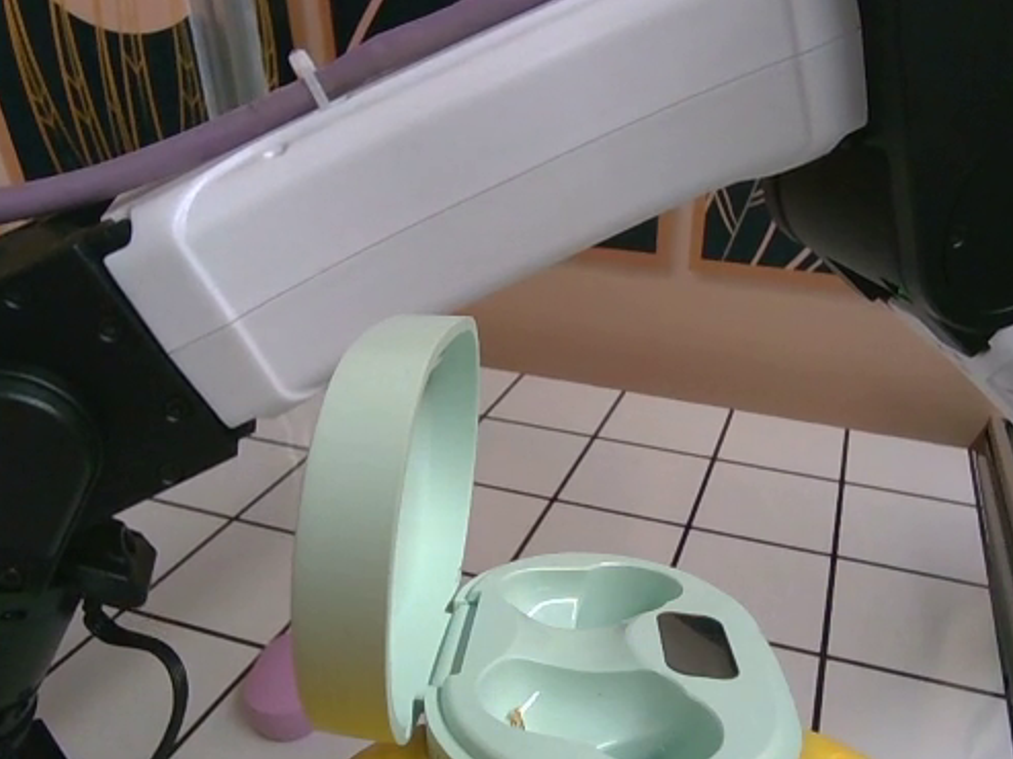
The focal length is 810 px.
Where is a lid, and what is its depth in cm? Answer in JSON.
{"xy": [390, 468], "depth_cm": 6.4}
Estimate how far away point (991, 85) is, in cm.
19.1
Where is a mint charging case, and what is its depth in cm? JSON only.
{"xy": [603, 704], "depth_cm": 8.9}
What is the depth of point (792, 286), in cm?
71.7
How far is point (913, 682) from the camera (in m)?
0.449
